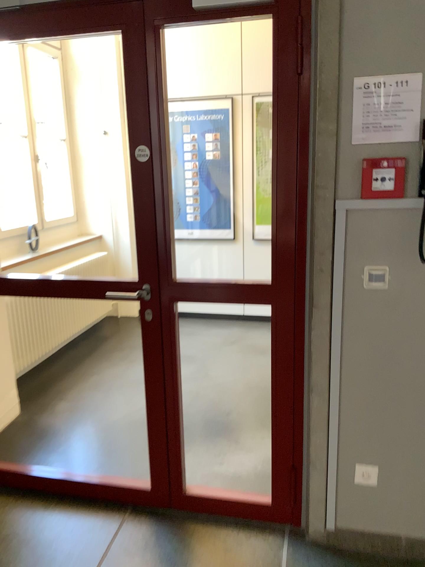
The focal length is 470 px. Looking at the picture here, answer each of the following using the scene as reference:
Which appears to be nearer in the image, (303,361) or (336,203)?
(336,203)

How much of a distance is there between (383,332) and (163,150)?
107 centimetres

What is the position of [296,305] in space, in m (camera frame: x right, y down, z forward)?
(0.33, 0.11, 1.83)

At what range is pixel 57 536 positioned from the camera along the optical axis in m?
2.05

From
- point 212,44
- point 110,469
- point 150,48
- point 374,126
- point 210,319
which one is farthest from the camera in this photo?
point 210,319

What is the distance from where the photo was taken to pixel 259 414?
301cm

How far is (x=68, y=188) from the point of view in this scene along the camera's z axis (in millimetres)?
4730

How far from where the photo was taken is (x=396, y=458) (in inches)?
72.3

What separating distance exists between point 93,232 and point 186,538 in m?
3.43

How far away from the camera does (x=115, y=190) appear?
4.73m

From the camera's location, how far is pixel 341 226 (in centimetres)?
169

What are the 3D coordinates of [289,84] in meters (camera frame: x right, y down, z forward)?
(0.27, -0.67, 1.66)

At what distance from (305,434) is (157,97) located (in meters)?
1.45

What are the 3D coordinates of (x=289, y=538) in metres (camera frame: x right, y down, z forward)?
(0.34, 1.14, 2.06)

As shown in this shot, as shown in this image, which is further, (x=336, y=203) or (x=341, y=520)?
(x=341, y=520)

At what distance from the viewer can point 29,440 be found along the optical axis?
9.07 ft

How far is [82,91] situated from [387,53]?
12.1ft

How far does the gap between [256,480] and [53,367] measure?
2.04m

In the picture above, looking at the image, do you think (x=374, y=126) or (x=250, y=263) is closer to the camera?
(x=374, y=126)

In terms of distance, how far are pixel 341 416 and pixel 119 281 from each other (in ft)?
3.50

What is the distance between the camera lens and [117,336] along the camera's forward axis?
4.41m

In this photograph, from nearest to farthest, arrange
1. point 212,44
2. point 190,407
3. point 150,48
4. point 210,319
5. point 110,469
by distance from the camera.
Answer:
point 150,48
point 110,469
point 190,407
point 212,44
point 210,319

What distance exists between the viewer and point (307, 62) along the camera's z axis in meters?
1.60
